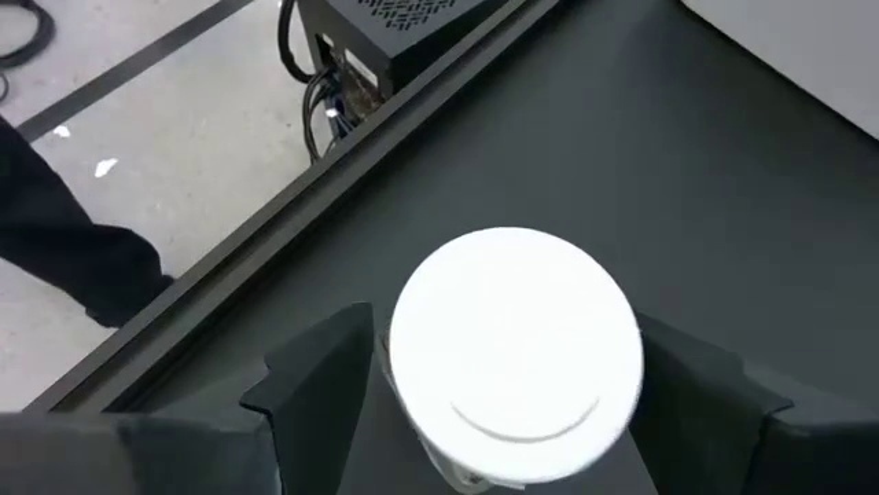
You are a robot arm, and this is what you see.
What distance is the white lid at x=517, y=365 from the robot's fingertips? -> roughly 3.6 cm
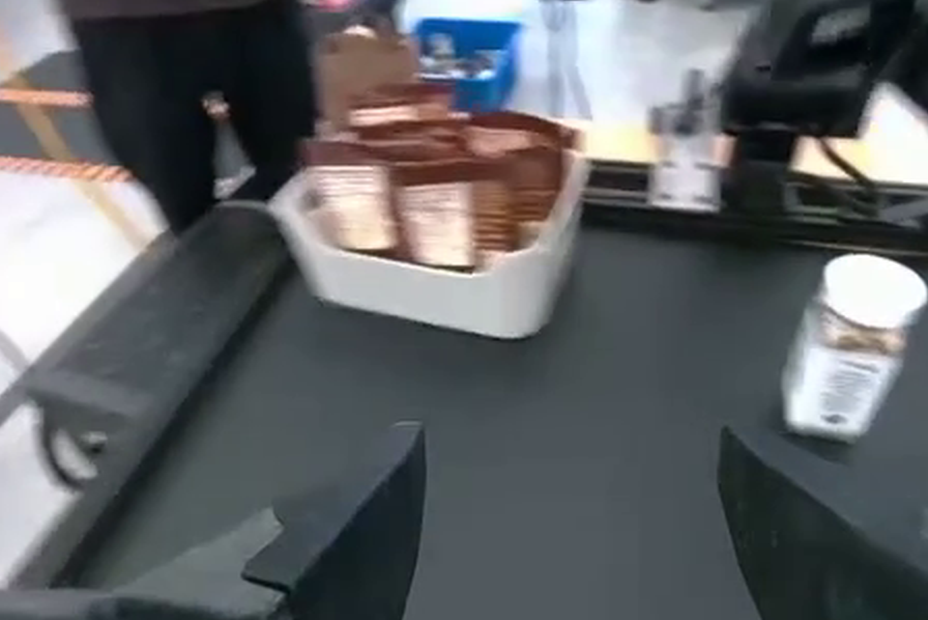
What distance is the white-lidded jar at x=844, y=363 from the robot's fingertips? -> roughly 29.8 cm
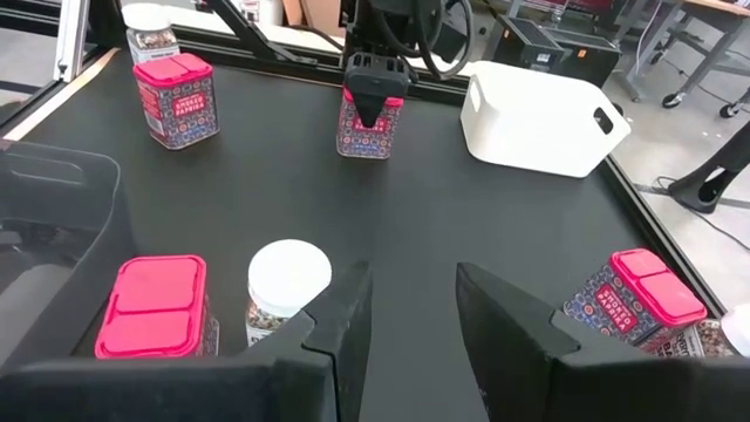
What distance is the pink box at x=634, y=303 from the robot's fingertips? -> roughly 26.5 cm
